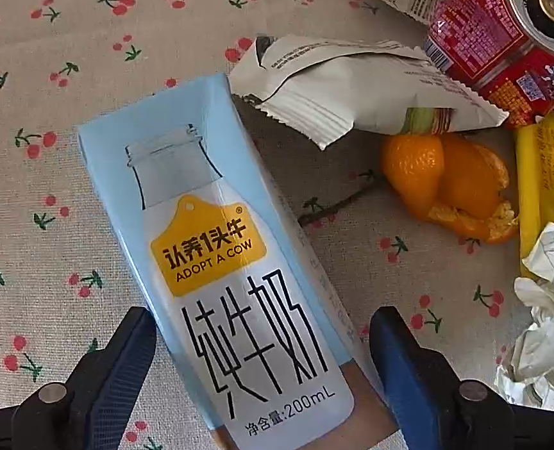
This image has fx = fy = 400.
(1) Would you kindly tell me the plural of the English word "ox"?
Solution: It's "oxen".
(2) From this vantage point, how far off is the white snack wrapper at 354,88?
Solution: 10.5 cm
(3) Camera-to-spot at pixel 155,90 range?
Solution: 14.0 cm
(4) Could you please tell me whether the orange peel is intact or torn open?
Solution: The orange peel is torn open.
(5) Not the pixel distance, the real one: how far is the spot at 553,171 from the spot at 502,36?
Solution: 9.0 cm
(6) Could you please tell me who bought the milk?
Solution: I can't tell from the photo.
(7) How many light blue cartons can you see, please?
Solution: Just one.
